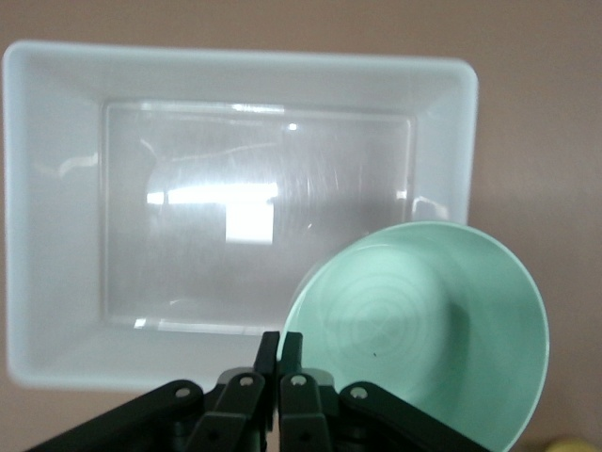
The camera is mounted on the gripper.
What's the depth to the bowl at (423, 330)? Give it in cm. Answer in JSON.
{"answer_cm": 19.6}
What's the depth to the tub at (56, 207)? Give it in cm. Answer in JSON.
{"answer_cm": 29.2}
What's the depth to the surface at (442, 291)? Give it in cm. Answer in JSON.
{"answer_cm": 19.2}
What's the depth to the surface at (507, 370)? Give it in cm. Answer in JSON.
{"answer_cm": 17.0}
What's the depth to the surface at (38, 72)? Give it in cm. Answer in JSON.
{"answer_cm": 25.8}
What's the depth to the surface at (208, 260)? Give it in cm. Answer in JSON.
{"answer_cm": 35.2}
